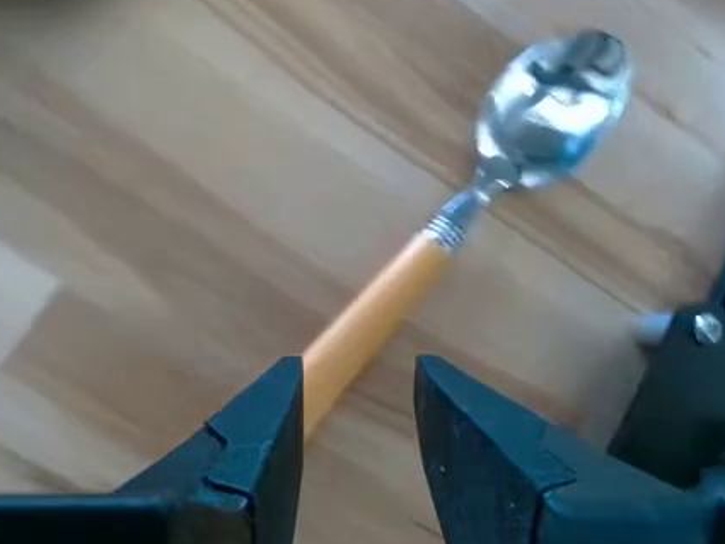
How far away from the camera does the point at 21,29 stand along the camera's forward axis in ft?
0.561

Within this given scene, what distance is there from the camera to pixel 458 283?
8.03 inches

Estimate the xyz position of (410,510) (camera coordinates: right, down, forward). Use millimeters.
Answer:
(16, 82, 191)

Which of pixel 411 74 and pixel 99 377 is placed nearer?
pixel 99 377

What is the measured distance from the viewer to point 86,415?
0.542 ft

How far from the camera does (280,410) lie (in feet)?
0.257

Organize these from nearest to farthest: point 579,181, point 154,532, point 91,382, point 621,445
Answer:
point 154,532, point 91,382, point 621,445, point 579,181

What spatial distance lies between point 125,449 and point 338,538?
7.6cm

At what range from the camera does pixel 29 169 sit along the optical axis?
0.168 metres

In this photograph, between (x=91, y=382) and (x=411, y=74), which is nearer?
(x=91, y=382)

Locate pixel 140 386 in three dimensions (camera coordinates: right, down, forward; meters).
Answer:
(-0.071, 0.036, 0.171)

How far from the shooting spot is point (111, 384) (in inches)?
6.63

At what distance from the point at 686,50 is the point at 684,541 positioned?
25.3 cm

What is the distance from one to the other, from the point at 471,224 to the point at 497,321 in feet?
0.120

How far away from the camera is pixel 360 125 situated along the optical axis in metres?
0.200

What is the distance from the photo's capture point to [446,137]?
20.8 centimetres

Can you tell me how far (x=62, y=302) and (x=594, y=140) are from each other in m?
0.192

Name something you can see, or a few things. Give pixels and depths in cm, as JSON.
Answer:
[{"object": "spoon", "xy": [475, 214], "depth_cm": 20.8}]
